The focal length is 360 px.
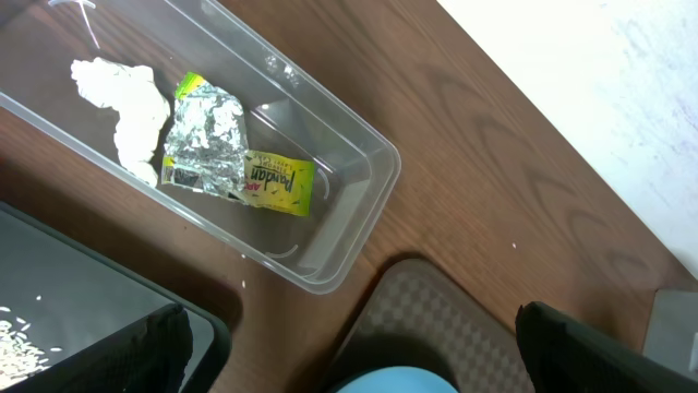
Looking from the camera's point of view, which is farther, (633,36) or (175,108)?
(633,36)

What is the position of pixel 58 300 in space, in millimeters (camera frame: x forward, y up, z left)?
(259, -76, 217)

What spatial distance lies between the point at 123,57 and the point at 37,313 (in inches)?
8.36

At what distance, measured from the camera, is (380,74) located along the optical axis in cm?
41.5

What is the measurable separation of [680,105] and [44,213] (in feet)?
2.161

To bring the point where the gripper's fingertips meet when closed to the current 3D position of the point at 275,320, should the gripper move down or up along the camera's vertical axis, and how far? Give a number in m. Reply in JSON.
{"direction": "down", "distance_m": 0.078}

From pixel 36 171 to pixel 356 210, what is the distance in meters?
0.248

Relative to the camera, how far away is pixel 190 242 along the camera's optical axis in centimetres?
30.3

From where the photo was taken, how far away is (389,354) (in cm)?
36.1

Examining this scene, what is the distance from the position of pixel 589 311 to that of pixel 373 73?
0.453 metres

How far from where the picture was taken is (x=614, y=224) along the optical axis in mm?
564

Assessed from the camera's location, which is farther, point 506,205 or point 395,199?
point 506,205

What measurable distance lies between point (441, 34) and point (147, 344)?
490 millimetres

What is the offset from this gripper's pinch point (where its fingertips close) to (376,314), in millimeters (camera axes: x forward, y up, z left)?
(266, -86, -26)

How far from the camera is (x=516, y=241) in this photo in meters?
0.466

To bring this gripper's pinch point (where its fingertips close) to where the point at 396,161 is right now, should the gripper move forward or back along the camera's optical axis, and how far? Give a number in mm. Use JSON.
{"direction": "forward", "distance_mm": 189}

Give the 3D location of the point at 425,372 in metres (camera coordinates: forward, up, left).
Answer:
(0.327, -0.162, -0.069)

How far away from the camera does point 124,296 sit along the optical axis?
0.276m

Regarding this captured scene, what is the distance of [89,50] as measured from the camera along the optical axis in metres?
0.292

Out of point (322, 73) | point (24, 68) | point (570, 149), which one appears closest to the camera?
point (24, 68)

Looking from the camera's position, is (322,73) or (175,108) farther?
(322,73)

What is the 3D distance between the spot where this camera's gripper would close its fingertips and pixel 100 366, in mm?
55

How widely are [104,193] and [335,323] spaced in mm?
232

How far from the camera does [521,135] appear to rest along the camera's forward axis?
50.3 centimetres

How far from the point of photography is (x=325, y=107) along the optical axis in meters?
0.283

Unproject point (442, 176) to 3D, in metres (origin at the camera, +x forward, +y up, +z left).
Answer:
(0.430, 0.026, -0.110)

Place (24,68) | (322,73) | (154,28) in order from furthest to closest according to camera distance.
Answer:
(322,73) > (154,28) > (24,68)
